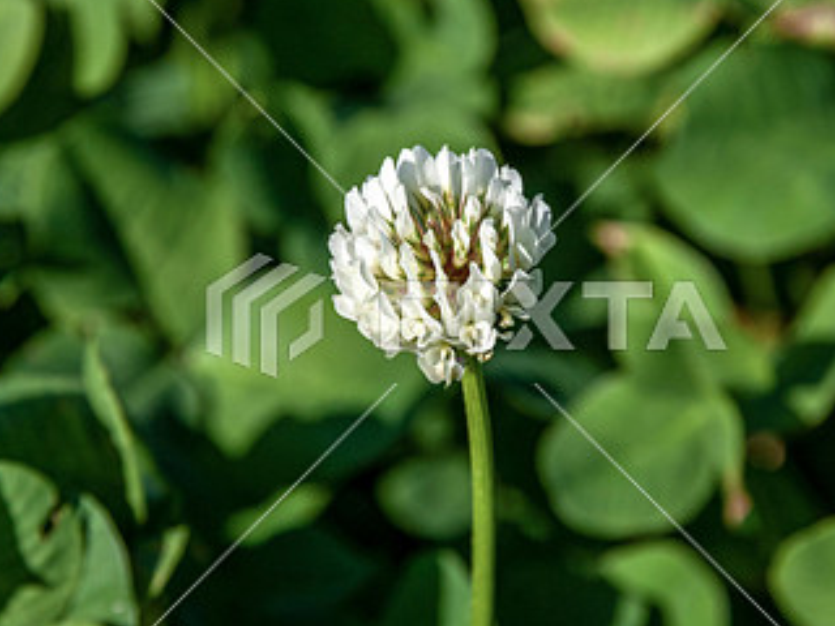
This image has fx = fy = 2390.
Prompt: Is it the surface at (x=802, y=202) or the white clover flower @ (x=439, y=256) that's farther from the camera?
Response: The surface at (x=802, y=202), I'd say.

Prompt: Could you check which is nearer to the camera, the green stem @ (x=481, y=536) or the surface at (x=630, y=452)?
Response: The green stem @ (x=481, y=536) is closer to the camera.

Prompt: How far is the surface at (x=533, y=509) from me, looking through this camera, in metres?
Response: Close to 0.264 metres.

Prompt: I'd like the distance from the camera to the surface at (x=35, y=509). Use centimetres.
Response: 21.6 centimetres or so.

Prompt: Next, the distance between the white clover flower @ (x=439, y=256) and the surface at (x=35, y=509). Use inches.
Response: My estimate is 1.9 inches.

